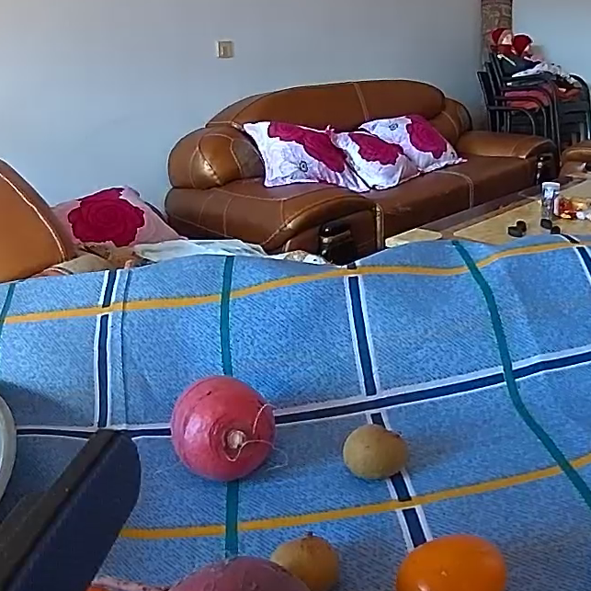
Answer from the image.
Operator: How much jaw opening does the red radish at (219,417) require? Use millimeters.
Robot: 48 millimeters
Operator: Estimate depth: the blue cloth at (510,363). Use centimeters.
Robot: 31.4 centimeters
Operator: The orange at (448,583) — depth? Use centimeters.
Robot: 16.3 centimeters
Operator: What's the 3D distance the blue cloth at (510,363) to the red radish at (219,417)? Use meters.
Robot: 0.166 meters
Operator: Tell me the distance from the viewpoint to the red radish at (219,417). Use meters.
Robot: 0.239 meters
